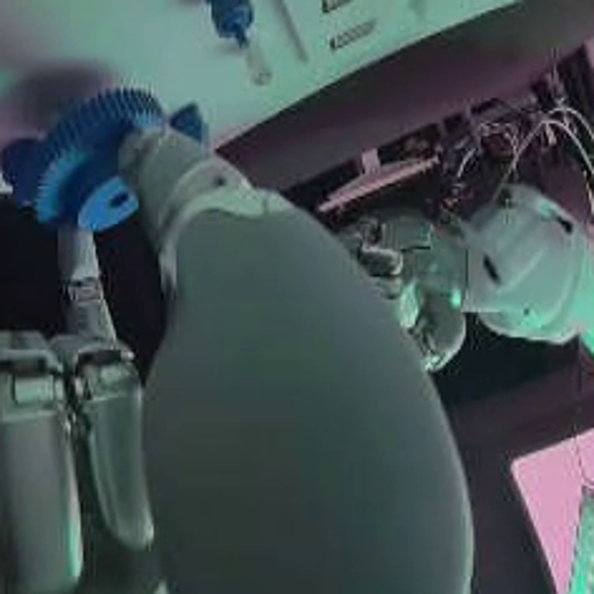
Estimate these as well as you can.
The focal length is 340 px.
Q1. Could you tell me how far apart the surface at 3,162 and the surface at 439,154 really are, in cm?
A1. About 160.1 cm

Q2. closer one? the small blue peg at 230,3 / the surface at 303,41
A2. The small blue peg at 230,3

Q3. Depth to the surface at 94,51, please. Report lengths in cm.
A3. About 9.1 cm

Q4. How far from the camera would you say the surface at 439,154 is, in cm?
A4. About 144.1 cm

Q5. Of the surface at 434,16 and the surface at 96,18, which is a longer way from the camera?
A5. The surface at 434,16

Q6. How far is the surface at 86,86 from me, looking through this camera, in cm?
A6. About 10.5 cm

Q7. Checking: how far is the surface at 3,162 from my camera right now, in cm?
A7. About 10.6 cm

